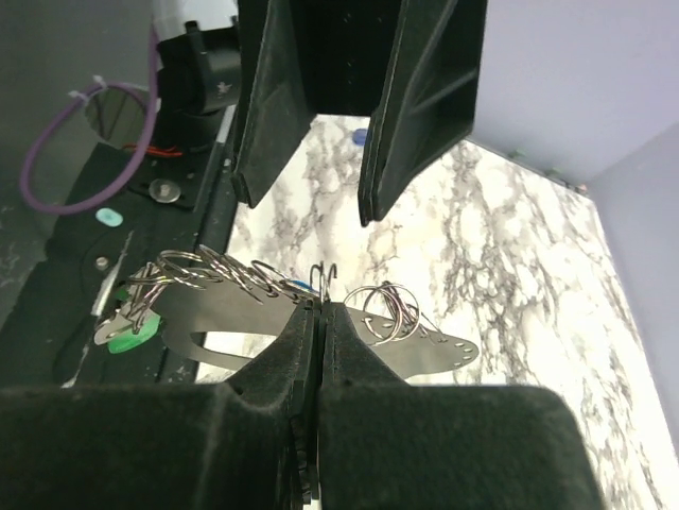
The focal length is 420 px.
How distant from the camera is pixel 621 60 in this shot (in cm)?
67.3

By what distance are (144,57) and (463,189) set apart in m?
0.50

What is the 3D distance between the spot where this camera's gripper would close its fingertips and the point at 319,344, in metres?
0.05

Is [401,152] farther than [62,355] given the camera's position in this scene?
No

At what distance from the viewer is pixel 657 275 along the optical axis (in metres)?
0.73

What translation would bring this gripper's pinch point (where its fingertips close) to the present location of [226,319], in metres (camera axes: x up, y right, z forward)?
(-0.005, -0.040, 0.014)

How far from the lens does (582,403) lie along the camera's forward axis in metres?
0.58

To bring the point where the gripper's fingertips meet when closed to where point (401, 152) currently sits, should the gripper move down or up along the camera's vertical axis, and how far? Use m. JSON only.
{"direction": "up", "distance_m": 0.054}

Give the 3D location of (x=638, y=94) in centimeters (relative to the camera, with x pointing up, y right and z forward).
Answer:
(28.9, 52.1, 72.4)

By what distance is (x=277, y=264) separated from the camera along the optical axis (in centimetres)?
46.7

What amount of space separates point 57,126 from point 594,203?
3.110ft

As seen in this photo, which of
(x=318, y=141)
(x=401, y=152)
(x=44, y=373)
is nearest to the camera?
(x=401, y=152)

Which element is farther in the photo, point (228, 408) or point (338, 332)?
point (338, 332)

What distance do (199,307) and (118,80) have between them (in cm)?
44.2

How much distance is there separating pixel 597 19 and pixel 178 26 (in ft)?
2.01

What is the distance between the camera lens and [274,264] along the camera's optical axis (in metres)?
0.47

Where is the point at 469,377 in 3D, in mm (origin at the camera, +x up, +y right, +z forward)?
(-148, 157, 512)

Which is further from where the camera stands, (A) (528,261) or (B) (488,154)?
(B) (488,154)

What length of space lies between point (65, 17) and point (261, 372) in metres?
0.60

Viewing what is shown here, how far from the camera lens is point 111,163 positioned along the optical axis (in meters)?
0.43

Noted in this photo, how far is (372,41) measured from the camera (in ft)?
0.57

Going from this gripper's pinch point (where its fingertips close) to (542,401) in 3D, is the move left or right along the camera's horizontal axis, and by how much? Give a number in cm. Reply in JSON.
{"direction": "right", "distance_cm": 2.1}

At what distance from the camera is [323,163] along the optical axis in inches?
22.43

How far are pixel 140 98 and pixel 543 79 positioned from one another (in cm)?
63.8

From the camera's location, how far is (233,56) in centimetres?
37.9

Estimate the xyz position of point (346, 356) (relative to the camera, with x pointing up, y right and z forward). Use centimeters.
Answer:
(-2.2, 0.1, 9.1)

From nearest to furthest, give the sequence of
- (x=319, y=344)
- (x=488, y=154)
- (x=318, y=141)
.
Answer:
(x=319, y=344) < (x=318, y=141) < (x=488, y=154)
